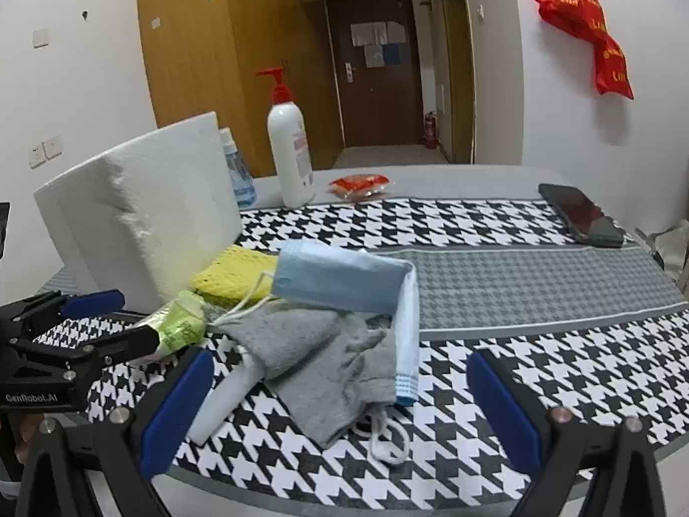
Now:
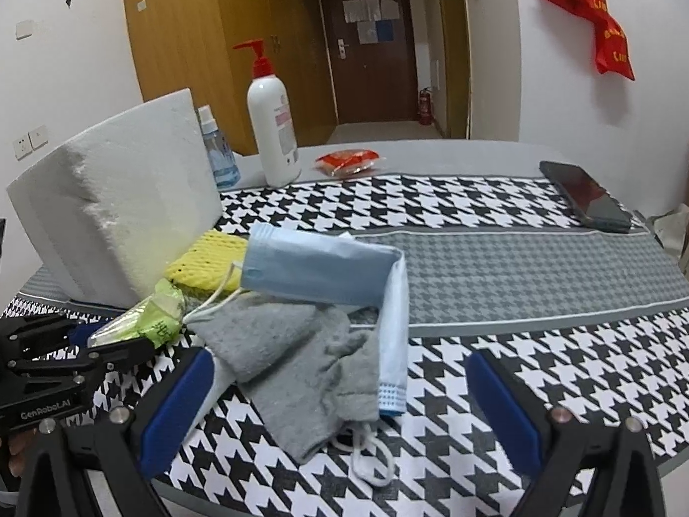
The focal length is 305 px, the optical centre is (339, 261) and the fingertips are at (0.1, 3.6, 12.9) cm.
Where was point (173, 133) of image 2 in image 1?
[200, 153]
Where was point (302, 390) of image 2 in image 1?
[325, 385]
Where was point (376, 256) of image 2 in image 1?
[391, 268]
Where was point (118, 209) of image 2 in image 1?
[151, 219]
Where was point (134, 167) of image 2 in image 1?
[166, 182]
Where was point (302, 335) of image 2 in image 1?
[324, 338]
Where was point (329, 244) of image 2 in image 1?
[351, 257]
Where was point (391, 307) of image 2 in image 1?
[404, 312]
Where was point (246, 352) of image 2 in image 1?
[276, 349]
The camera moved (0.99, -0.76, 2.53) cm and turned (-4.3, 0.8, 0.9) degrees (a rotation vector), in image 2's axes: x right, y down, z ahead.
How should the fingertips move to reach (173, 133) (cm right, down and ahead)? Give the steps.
Same point in image 1: (200, 153)
Lens distortion: too large to triangulate
Estimated depth ≈ 23.8 cm
Right of the camera ≈ -15.7 cm
Down from the camera ≈ -12.1 cm
Offset = (right, down, depth) - fingertips = (-15.7, -12.1, 23.8) - (0.1, 3.6, 12.9) = (-15.8, -15.7, 10.9) cm
Between the fingers? no
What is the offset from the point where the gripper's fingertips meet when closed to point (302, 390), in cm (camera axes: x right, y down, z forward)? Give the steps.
Same point in image 1: (325, 385)
Lens distortion: small
Without the rotation = (325, 385) rotated by (4.3, -0.8, -0.9) degrees = (323, 359)
Parallax in y = 359 - 390 = -31 px
Pixels from centre = 359 - 261 = 98 px
Depth = (focal length · move down - pixels from centre · move ahead) / parallax = (305 · (-0.76) - 98 · 2.53) / (-31) = (-231.8 - 247.94) / (-31) = -479.74 / (-31) = 15.5 cm
Right of the camera ≈ -2.0 cm
Down from the camera ≈ 7.0 cm
Offset = (right, down, depth) - fingertips = (-2.0, 7.0, 15.5) - (0.1, 3.6, 12.9) = (-2.1, 3.4, 2.6) cm
Between the fingers? no
